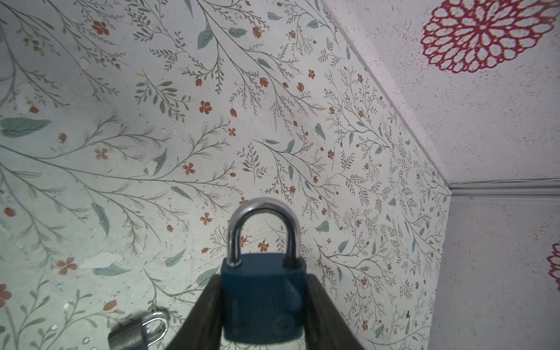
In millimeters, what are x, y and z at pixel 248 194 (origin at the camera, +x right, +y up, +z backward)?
(-21, -29, -281)

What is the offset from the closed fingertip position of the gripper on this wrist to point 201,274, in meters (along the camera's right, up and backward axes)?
(-0.075, -0.067, -0.148)

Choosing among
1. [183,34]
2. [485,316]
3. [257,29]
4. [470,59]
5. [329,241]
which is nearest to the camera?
[183,34]

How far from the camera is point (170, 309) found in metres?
0.223

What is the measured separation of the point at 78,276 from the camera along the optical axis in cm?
18.8

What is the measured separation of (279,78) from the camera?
32.3cm

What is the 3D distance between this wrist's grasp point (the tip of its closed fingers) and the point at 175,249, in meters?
0.173

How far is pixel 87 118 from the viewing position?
20.0 cm

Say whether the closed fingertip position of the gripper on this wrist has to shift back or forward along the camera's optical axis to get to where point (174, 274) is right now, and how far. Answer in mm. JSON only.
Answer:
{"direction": "forward", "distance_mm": 134}

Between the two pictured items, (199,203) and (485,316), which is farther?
(485,316)

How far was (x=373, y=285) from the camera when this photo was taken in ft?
1.312

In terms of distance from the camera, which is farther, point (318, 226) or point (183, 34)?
point (318, 226)

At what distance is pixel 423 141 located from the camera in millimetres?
571

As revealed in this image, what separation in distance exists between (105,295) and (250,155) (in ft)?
0.711

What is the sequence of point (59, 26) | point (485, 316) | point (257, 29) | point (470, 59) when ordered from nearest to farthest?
point (59, 26), point (257, 29), point (470, 59), point (485, 316)

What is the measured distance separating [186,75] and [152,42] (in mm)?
48

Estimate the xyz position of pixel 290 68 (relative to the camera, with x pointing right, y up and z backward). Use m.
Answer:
(0.047, 0.170, -0.337)

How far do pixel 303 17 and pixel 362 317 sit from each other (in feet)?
1.787

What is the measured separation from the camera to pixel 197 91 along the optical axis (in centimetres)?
25.7

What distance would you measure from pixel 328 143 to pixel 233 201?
0.694 ft

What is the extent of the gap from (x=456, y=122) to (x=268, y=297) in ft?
2.189

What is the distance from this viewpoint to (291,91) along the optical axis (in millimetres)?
334

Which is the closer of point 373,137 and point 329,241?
point 329,241

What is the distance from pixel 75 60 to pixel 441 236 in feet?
2.750

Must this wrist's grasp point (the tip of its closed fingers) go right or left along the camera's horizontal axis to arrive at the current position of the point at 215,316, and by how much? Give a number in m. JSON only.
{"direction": "left", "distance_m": 0.018}

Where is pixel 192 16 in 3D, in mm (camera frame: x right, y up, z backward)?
(-95, 196, -261)

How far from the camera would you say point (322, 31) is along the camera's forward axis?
0.384 m
